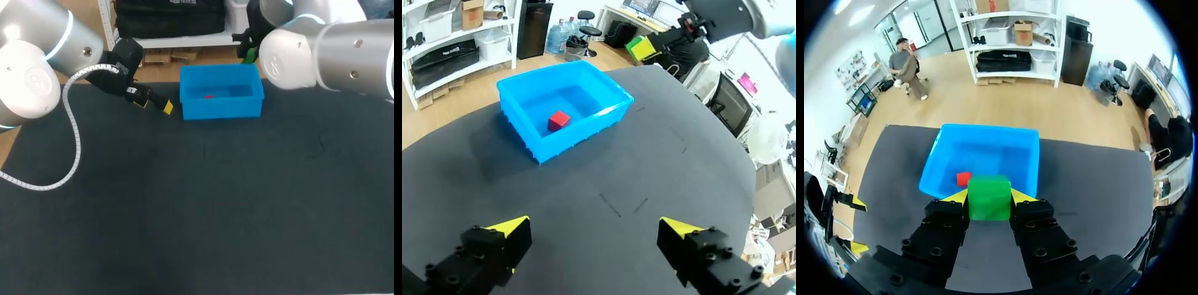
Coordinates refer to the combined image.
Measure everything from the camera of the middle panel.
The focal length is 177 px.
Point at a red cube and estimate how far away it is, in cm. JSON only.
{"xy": [559, 119], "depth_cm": 31.1}
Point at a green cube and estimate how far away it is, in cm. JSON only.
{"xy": [631, 45], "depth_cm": 21.8}
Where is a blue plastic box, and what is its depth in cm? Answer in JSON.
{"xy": [569, 141], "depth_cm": 29.8}
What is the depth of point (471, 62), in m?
1.19
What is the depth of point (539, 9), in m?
1.27
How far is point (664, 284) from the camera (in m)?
0.22
